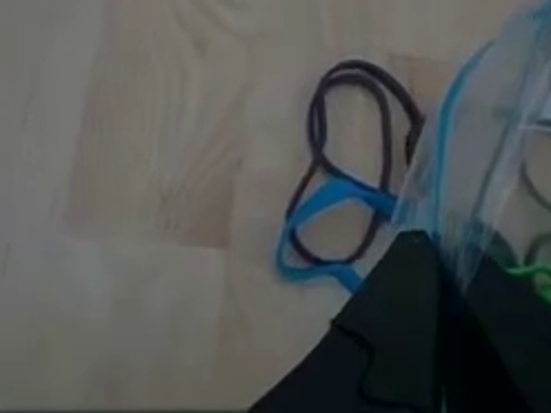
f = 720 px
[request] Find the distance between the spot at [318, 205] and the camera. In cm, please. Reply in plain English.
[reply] It's roughly 20.7 cm from the lens.
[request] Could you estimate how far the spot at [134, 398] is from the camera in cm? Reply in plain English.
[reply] Maybe 19.0 cm.
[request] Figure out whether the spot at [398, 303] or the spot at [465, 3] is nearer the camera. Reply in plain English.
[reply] The spot at [398, 303].
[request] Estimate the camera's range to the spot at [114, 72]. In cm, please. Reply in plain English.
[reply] Approximately 20.4 cm.
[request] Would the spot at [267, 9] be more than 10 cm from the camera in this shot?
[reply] yes
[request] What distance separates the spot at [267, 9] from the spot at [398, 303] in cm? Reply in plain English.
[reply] About 15.3 cm.
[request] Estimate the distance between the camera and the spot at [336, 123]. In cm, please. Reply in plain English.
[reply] Estimated at 21.3 cm.
